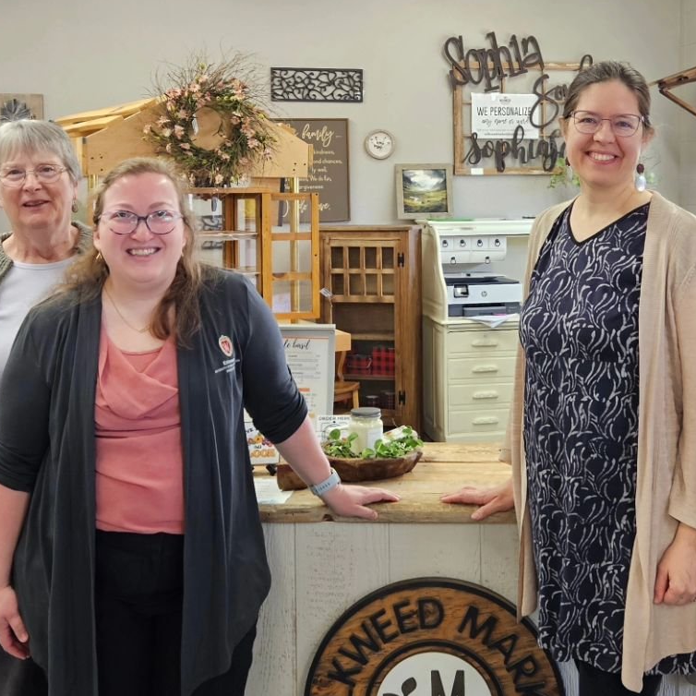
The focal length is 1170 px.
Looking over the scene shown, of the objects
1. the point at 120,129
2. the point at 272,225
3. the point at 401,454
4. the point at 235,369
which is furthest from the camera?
the point at 272,225

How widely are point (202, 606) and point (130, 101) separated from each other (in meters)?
5.89

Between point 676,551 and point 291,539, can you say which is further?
point 291,539

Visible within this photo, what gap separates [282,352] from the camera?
2270 mm

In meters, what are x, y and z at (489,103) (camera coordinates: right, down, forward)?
(0.91, -1.55, 7.57)

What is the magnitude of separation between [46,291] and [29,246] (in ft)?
0.35

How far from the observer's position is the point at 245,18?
24.2 ft

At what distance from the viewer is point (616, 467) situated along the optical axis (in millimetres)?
1862

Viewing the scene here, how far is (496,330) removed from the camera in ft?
22.4

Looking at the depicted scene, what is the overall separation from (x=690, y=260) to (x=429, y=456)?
1.19 m

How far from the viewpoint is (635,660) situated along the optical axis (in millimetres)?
1802

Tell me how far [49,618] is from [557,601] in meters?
0.87

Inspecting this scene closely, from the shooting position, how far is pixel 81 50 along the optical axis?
24.1ft

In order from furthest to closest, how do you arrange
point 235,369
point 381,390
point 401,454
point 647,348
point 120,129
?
point 381,390, point 120,129, point 401,454, point 235,369, point 647,348

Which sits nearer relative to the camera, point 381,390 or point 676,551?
point 676,551

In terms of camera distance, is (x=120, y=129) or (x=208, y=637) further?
(x=120, y=129)

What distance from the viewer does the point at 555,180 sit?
7641 millimetres

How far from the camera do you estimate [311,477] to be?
7.76 feet

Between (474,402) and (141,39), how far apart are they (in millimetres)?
2951

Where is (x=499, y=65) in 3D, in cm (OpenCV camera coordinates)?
(97, -178, 754)

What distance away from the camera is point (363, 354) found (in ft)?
24.5

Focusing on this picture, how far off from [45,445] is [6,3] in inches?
231

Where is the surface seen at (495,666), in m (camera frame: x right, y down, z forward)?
(0.30, 0.66, 2.36)
